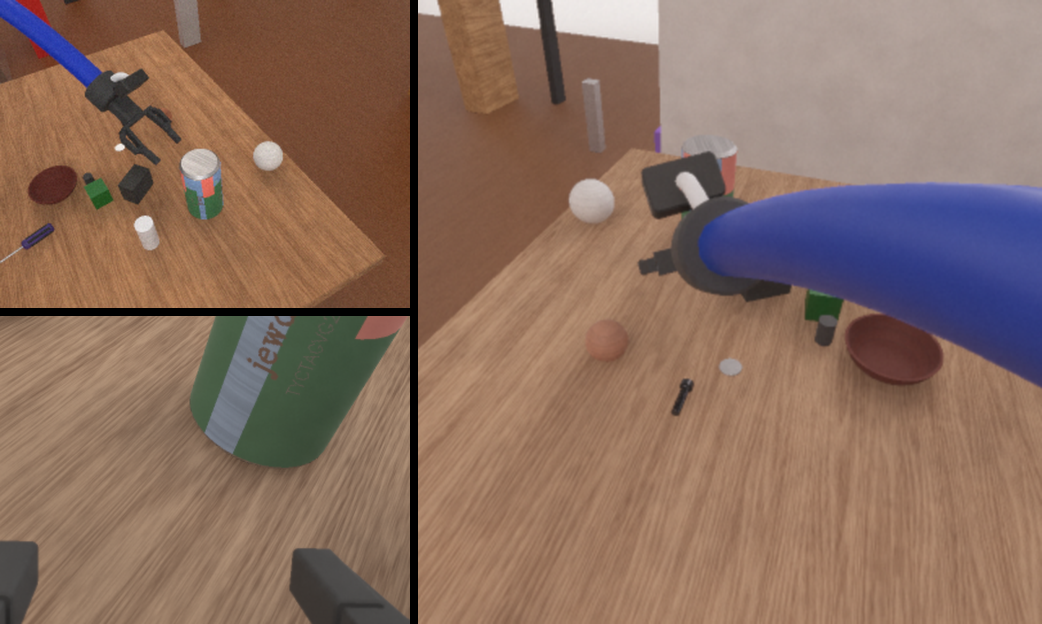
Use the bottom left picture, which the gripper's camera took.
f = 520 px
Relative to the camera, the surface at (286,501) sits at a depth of 22 centimeters.
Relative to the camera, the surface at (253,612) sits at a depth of 18 centimeters.
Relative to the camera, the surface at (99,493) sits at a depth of 19 centimeters.
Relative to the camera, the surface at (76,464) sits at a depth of 20 centimeters.
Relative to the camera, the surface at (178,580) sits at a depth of 18 centimeters.
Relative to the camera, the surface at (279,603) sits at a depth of 19 centimeters.
